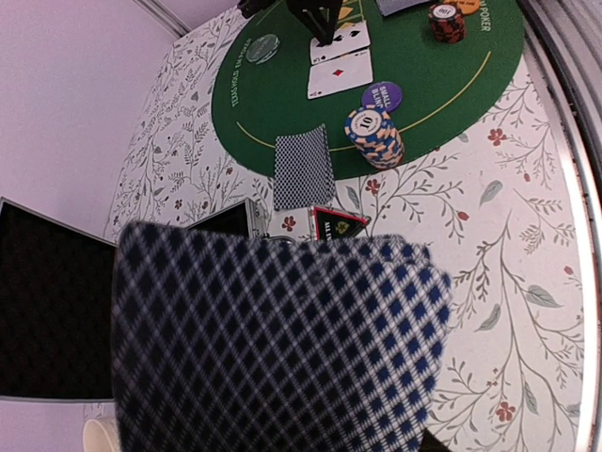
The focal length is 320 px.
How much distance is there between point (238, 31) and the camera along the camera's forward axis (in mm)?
544

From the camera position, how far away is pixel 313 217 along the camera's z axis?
321mm

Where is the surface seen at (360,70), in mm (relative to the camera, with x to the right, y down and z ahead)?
(75, -182, 353)

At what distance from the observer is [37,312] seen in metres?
0.26

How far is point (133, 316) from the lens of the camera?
4.7 cm

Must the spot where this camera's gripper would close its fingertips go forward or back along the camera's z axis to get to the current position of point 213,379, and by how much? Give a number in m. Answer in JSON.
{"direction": "back", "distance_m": 0.042}

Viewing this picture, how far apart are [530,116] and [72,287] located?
1.712 feet

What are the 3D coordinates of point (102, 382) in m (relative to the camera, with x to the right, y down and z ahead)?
(-0.231, 0.189, 0.295)

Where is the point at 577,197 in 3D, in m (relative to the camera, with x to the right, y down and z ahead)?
(0.236, -0.021, 0.200)

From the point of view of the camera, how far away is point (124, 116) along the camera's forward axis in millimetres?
603

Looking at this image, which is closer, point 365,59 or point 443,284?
point 443,284

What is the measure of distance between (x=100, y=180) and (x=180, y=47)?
0.38 metres

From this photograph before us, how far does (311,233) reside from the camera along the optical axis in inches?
12.58

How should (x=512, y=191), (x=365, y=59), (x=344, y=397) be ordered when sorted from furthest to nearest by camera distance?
(x=365, y=59) > (x=512, y=191) > (x=344, y=397)

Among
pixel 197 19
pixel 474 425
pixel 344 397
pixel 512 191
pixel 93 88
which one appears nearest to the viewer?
pixel 344 397

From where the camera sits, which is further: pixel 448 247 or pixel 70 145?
pixel 70 145

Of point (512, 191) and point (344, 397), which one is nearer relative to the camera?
point (344, 397)

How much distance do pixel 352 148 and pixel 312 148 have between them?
4.3 cm

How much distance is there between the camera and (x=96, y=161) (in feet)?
1.78

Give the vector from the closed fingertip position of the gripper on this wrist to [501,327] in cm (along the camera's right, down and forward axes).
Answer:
(15.8, 3.0, 11.3)

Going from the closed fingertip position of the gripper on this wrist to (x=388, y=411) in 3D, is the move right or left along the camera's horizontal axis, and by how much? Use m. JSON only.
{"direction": "right", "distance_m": 0.017}

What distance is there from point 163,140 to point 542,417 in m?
0.64

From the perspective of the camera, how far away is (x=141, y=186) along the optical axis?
52.2 cm

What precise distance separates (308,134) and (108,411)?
1.711 feet

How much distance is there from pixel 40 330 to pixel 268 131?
0.36m

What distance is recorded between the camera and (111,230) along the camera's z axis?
536 mm

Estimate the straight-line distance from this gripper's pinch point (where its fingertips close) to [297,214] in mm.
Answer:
249
